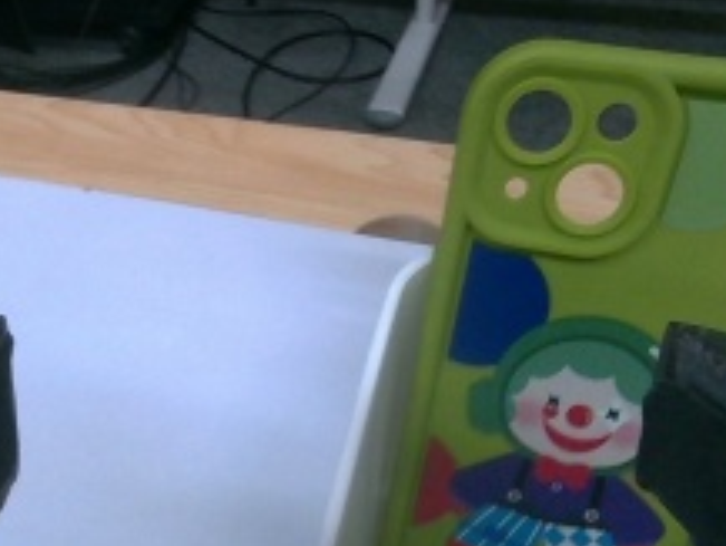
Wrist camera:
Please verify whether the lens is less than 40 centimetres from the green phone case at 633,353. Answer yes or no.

yes

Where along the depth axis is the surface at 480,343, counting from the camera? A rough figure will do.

17 centimetres

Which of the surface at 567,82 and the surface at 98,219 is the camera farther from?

the surface at 98,219

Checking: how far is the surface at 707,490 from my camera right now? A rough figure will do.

9 centimetres

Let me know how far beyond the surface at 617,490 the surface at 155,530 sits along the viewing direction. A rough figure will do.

4 centimetres

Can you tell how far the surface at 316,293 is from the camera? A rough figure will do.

30 centimetres

